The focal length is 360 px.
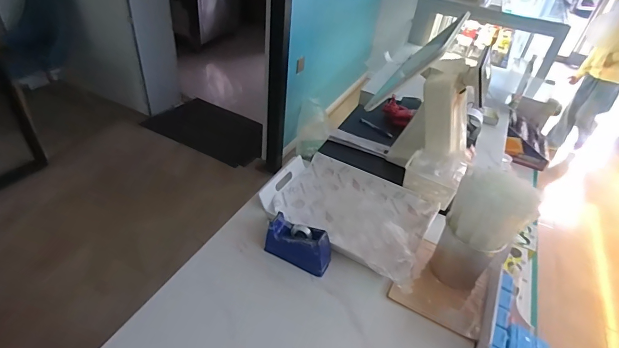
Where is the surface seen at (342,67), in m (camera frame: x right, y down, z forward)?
(0.232, -0.753, 2.557)

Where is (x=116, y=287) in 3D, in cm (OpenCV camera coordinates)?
(-109.0, 64.0, 203.4)

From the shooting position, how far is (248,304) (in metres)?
0.697

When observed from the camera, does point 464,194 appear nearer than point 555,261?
Yes

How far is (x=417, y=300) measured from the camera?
82.1 cm

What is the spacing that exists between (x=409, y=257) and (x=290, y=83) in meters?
1.534

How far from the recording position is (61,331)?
1893mm

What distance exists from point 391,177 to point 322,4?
55.83 inches

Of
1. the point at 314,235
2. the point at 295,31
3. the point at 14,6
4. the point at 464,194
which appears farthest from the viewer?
the point at 14,6

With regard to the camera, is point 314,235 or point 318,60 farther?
point 318,60

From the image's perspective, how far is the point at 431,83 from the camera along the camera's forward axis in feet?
2.884

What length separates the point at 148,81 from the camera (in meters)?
2.262

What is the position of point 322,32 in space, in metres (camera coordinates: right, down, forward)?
(0.077, -0.848, 2.156)

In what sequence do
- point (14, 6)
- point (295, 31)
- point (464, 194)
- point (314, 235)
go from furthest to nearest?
point (14, 6), point (295, 31), point (314, 235), point (464, 194)

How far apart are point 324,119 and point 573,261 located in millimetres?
1724

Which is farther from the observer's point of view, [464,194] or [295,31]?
[295,31]

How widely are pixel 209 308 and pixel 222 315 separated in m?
0.029

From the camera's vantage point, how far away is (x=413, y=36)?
191.5 cm

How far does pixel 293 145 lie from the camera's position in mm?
2488

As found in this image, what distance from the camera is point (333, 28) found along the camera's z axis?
7.376 ft

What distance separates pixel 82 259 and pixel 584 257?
9.095ft

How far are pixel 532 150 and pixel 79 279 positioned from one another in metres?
2.284

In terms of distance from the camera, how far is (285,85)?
202.5 cm
